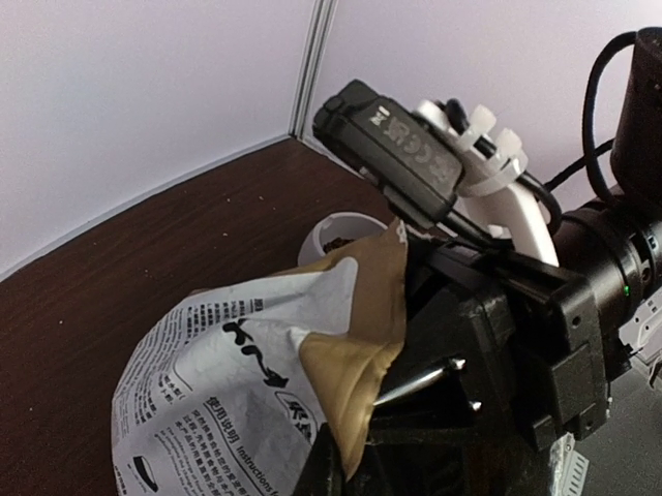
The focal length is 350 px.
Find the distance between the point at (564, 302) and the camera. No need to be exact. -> Approximately 8 centimeters.
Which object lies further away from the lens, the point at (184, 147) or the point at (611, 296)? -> I'd go with the point at (184, 147).
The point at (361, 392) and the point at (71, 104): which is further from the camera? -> The point at (71, 104) is the farther one.
